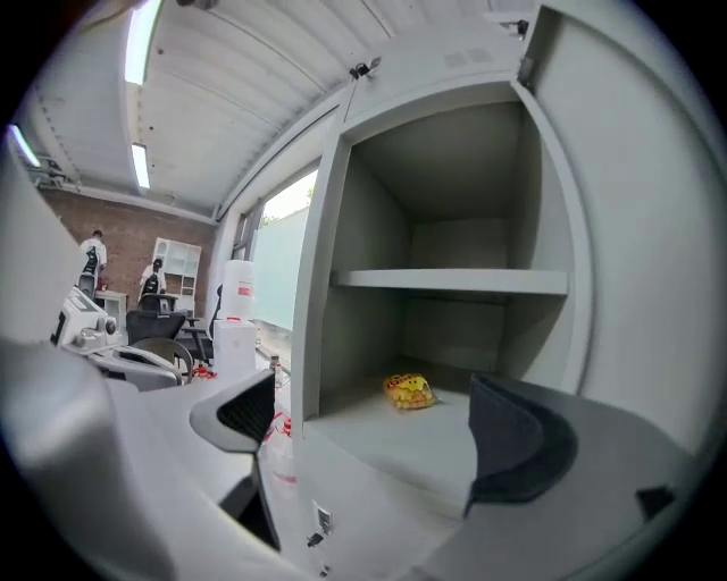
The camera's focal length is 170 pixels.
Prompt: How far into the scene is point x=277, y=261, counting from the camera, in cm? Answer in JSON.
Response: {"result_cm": 179.2}

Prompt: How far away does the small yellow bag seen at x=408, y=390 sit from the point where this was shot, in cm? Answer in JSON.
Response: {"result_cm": 25.4}

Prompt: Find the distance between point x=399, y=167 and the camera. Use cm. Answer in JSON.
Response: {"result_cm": 27.9}

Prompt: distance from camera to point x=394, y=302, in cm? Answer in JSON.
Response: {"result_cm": 45.0}

